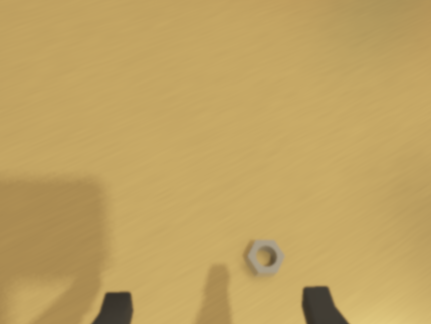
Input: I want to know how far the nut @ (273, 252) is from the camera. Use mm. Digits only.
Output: 225
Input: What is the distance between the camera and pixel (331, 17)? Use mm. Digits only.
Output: 311
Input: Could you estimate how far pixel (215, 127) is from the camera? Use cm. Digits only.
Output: 26.0
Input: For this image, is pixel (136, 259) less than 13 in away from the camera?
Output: Yes
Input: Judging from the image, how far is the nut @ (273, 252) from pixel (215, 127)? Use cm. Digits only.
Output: 7.9
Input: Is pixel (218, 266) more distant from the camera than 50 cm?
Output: No
